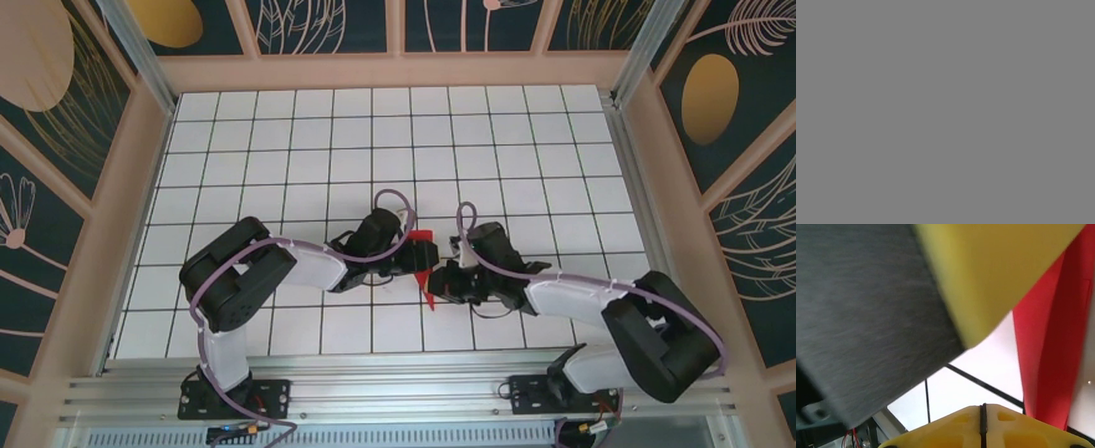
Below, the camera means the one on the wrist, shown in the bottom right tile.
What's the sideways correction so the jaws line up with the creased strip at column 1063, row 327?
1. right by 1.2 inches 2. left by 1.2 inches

1.

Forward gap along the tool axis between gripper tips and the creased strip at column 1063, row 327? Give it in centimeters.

2.2 centimeters.

